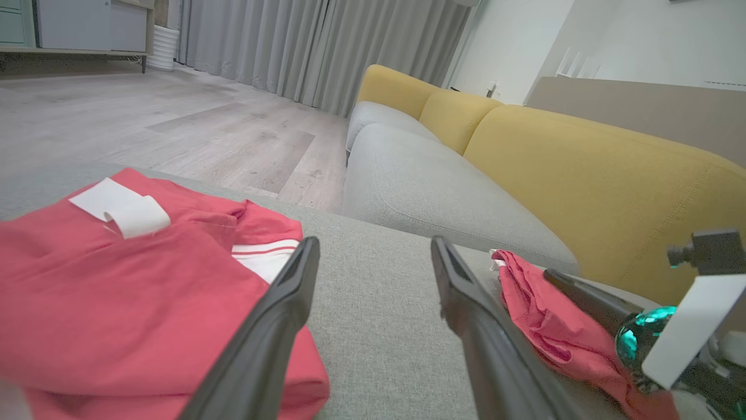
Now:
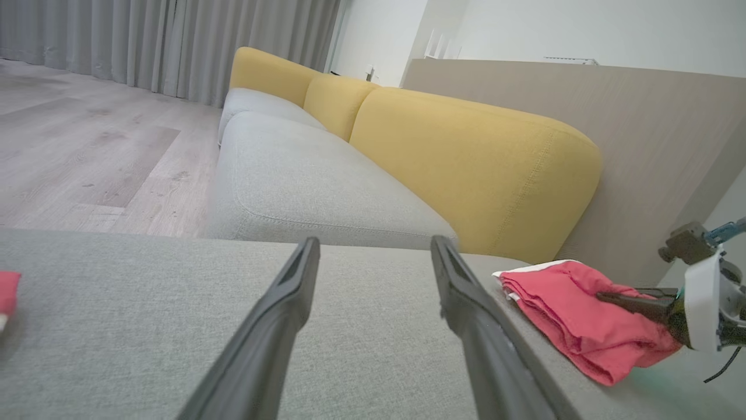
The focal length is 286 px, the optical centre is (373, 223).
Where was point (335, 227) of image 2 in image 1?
[458, 232]
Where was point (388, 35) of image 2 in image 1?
[516, 53]
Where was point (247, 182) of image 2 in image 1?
[387, 184]
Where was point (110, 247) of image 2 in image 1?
[326, 216]
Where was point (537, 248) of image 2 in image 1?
[671, 292]
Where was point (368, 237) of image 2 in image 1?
[487, 246]
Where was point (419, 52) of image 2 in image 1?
[550, 70]
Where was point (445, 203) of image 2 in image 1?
[566, 228]
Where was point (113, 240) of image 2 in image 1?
[326, 212]
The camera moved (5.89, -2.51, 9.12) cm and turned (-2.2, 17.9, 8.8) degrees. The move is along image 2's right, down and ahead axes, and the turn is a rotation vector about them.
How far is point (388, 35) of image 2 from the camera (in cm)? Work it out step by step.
Match in image 1: (516, 53)
Lens distortion: small
Corrected for the turn = (516, 53) rotated by (2.2, -17.9, -8.8) degrees = (393, 41)
Parallax in y = 41 - 35 = 6 px, too small to triangulate
Depth by eye ≈ 196.0 cm
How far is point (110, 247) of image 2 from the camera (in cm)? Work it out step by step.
Match in image 1: (326, 216)
Lens distortion: too large to triangulate
Depth by eye ≈ 24.3 cm
